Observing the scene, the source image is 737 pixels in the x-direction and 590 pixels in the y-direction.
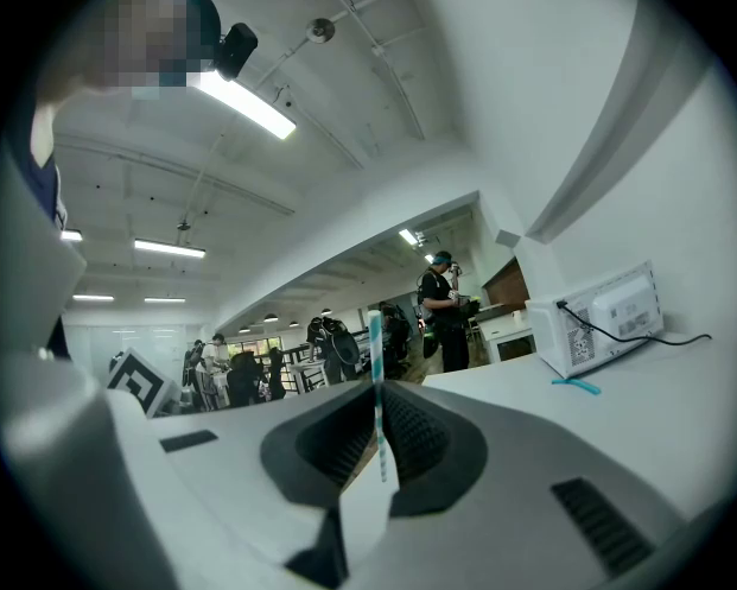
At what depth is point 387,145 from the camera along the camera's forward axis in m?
2.061

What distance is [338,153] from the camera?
6.971 ft

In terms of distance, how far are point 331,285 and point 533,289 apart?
173.62 inches

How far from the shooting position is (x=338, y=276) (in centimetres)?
484.8

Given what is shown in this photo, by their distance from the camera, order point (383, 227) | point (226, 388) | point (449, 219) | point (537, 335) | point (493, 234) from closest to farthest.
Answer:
point (537, 335) → point (493, 234) → point (383, 227) → point (226, 388) → point (449, 219)

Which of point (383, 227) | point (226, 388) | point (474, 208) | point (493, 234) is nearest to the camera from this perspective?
point (493, 234)

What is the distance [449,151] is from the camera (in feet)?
5.468

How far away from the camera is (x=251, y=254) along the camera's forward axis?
3797 mm

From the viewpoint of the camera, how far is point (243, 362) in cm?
168.7

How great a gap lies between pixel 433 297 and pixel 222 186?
10.784 feet

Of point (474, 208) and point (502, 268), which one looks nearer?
point (502, 268)

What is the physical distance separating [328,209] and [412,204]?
4.386ft

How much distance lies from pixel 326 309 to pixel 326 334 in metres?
2.746

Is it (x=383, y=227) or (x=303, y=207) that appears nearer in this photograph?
(x=383, y=227)

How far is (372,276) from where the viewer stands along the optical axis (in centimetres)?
506.5

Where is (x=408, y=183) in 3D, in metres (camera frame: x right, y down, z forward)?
(0.480, -1.353, 1.932)

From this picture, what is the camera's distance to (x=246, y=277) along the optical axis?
12.790ft

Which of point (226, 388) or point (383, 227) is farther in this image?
point (226, 388)

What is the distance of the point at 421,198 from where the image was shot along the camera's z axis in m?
1.850

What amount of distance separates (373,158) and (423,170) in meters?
0.812

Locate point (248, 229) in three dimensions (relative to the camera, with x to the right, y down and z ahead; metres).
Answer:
(-2.544, -1.373, 3.296)

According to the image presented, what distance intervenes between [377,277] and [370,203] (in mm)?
2934

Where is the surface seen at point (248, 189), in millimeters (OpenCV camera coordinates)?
(-1893, -1648, 2290)
